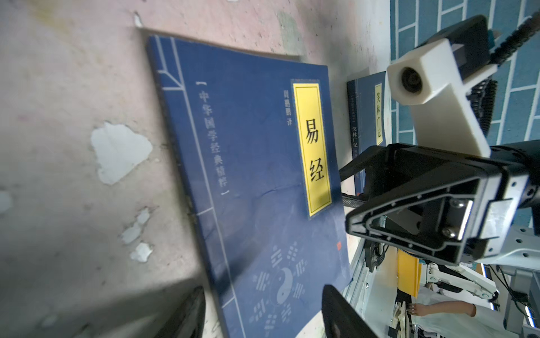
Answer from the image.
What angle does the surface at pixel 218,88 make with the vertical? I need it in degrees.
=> Around 82 degrees.
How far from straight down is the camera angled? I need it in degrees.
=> Around 50 degrees.
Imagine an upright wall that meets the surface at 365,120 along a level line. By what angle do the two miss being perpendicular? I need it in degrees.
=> Around 3 degrees.
